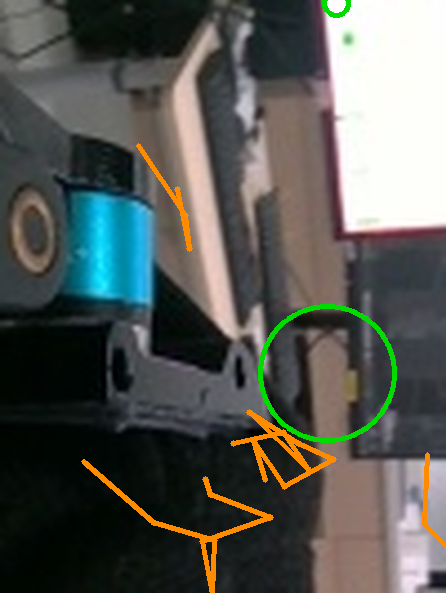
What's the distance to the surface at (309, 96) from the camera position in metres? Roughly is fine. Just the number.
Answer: 1.9
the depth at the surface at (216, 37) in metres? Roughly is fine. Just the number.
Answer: 1.6
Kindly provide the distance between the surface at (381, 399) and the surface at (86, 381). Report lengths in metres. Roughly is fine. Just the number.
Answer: 1.9
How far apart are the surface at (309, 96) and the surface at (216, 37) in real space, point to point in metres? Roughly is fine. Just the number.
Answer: 0.3
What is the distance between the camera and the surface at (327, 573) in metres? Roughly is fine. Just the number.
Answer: 2.9
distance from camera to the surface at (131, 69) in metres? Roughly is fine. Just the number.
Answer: 1.8
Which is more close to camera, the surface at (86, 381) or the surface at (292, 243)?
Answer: surface at (86, 381)
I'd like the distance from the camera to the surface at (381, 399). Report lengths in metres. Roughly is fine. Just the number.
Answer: 2.0
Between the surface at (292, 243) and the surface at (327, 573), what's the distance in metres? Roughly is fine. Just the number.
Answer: 1.2
